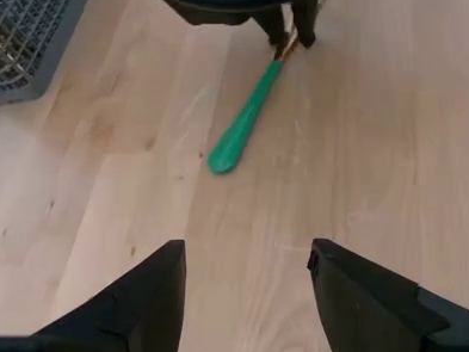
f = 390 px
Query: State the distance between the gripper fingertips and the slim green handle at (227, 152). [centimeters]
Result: About 17.1 cm
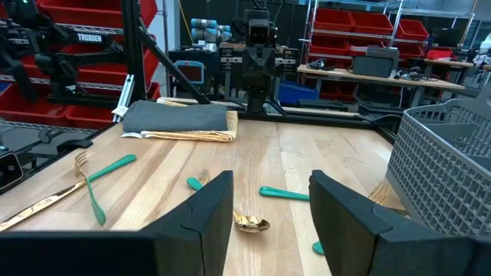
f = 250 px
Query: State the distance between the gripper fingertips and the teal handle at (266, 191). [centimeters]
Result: About 28.9 cm
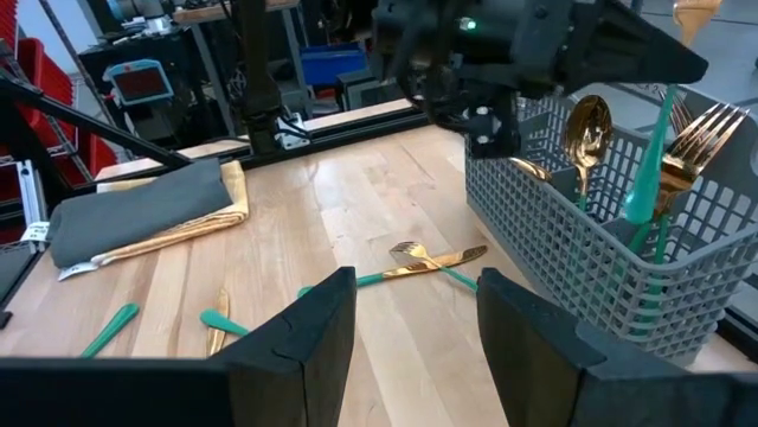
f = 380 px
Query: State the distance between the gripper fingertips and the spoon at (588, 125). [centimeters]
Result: About 31.3 cm
